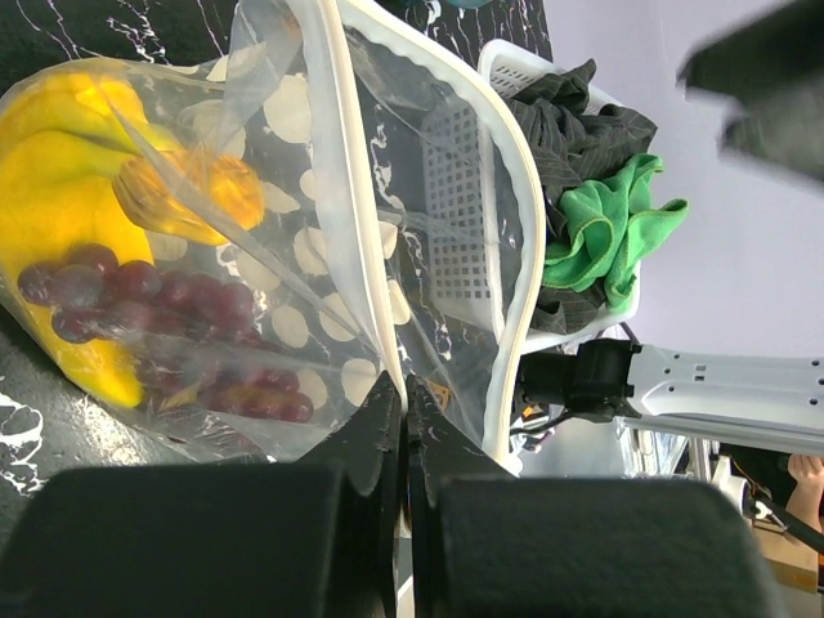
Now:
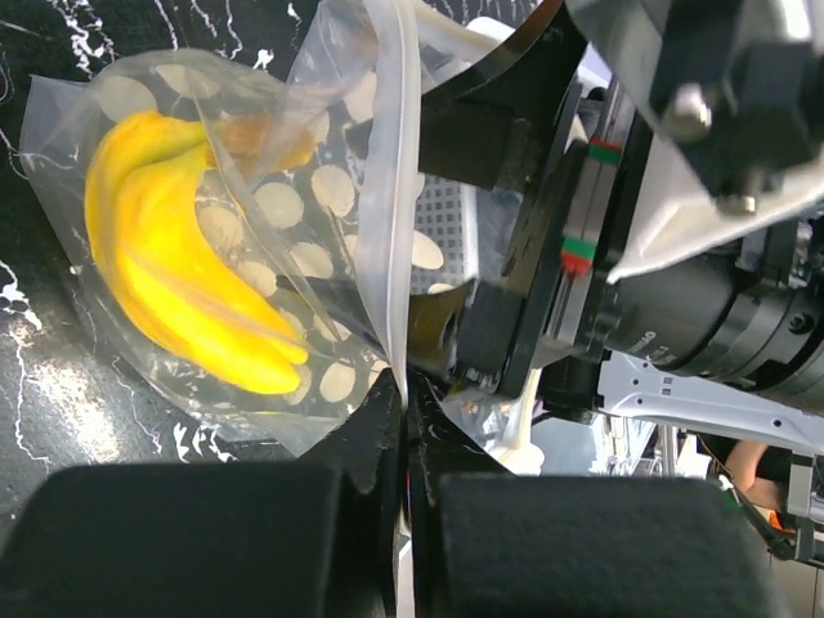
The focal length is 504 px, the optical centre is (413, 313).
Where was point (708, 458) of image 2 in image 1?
[743, 481]
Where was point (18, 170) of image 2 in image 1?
hidden
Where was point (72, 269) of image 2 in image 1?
hidden
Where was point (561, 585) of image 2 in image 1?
on the gripper
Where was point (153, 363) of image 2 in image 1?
hidden
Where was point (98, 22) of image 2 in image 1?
[162, 50]
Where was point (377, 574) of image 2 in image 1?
on the gripper
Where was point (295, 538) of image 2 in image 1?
on the gripper
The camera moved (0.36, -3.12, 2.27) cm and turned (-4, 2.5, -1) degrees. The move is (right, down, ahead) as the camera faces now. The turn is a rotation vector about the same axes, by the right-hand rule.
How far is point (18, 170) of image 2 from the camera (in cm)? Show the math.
In image 1: hidden, so can't triangulate
Depth ≈ 25.0 cm
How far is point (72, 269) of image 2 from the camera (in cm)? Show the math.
In image 1: hidden, so can't triangulate
Depth ≈ 27.1 cm
